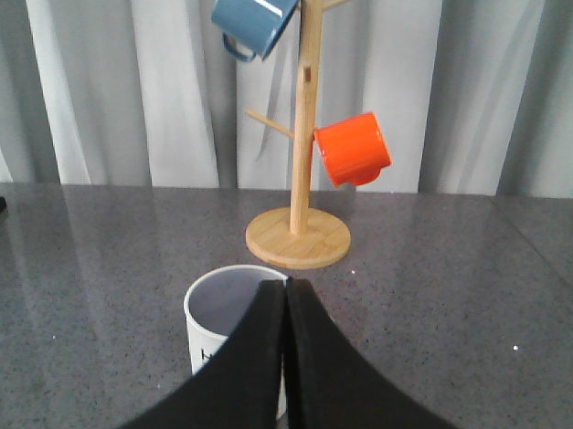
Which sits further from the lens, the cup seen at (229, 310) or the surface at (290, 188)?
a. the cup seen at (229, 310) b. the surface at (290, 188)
b. the surface at (290, 188)

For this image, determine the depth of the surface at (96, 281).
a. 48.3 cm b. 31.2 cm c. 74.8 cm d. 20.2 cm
a. 48.3 cm

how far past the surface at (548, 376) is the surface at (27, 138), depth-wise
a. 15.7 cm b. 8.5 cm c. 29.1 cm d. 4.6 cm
c. 29.1 cm

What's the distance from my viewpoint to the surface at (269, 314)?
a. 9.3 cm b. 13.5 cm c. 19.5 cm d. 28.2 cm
a. 9.3 cm

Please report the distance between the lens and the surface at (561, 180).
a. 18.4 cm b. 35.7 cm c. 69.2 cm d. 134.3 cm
c. 69.2 cm

